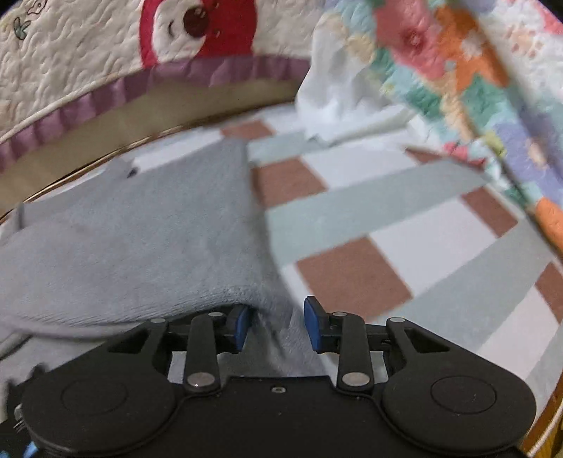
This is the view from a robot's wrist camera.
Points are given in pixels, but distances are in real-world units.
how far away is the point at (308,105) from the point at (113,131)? approximately 31.4 centimeters
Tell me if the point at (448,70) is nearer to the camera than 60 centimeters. yes
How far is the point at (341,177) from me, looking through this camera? approximately 25.9 centimeters
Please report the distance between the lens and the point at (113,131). approximately 34.0 centimeters
